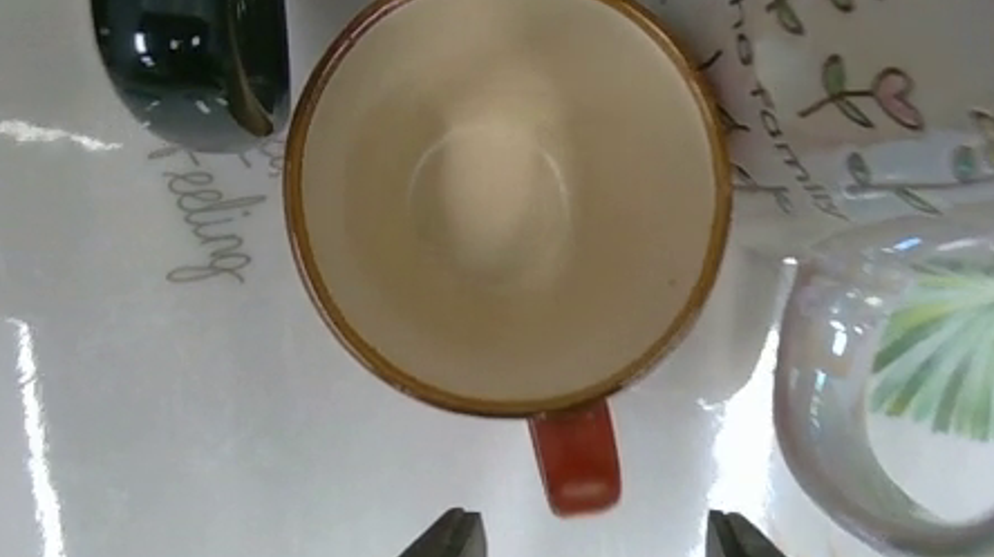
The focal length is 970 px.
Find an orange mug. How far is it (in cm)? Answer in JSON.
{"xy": [509, 164], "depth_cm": 18.8}
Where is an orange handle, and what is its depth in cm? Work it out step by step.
Pixel: (574, 439)
Endpoints: (567, 411), (592, 514)
Size in the image = √((592 - 567)² + (514 - 411)²) = 106 px
Real size ≈ 1.7 cm
Distance = focal length · real size / size in the image = 970 · 1.7 / 106 = 15.6 cm
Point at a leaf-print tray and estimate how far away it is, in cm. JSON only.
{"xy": [27, 466], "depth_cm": 18.6}
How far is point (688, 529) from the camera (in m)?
0.214
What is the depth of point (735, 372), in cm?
20.9
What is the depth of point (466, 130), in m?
0.185
